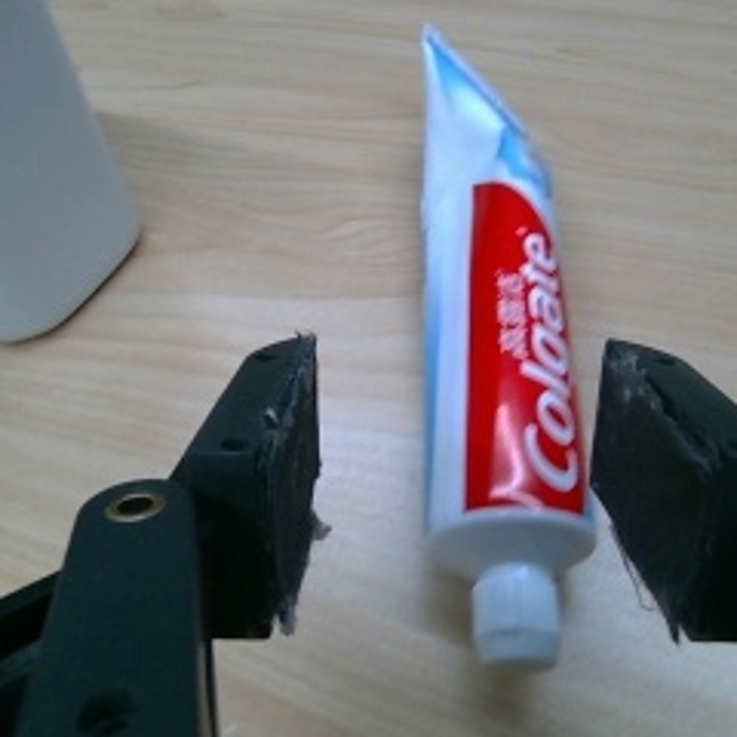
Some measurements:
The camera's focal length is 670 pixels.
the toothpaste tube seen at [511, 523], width approx. 3.5 centimeters
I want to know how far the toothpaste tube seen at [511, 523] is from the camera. approx. 13.2 centimeters
